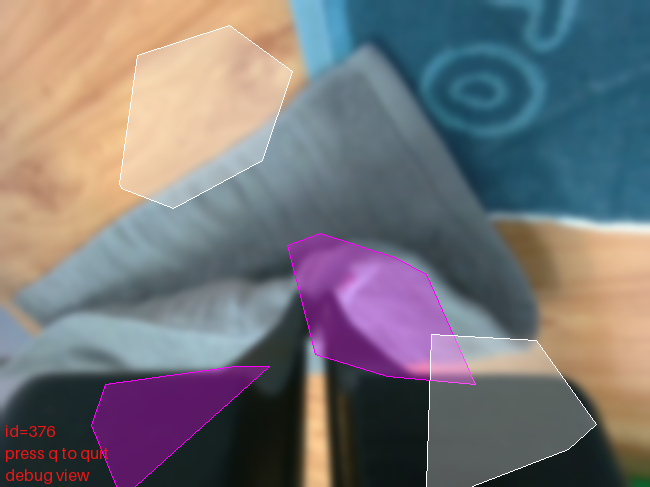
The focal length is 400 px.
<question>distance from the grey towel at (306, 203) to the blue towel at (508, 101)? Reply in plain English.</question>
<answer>0.121 m or so.</answer>
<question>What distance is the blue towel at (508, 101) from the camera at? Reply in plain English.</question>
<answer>0.157 m, roughly.</answer>
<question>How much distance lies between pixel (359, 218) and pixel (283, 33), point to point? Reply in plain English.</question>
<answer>Somewhere around 0.102 m.</answer>
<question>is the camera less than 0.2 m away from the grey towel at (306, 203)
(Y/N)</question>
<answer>N</answer>
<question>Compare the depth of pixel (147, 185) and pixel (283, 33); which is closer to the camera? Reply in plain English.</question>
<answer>Pixel (283, 33) is in front.</answer>
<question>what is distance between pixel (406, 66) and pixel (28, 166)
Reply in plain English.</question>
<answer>I get 0.365 m.</answer>
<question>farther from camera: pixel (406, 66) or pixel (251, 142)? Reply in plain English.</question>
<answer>That's pixel (251, 142).</answer>
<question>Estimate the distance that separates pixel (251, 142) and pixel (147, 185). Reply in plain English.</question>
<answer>Roughly 0.117 m.</answer>
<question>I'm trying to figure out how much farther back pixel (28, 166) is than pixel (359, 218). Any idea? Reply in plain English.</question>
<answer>Pixel (28, 166) is farther by 0.139 m.</answer>
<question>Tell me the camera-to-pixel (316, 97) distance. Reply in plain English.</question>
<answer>Estimated at 0.192 m.</answer>
